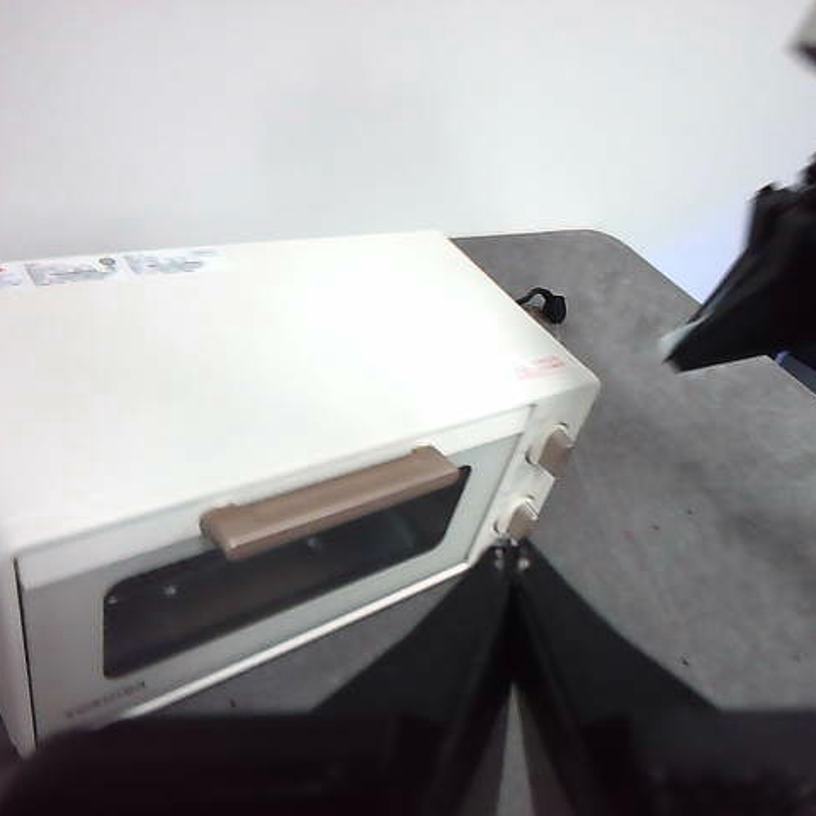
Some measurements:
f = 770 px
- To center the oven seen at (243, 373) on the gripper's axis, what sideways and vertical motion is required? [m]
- 0.143 meters left / 0.055 meters down
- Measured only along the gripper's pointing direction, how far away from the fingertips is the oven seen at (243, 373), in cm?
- 28.7 centimeters
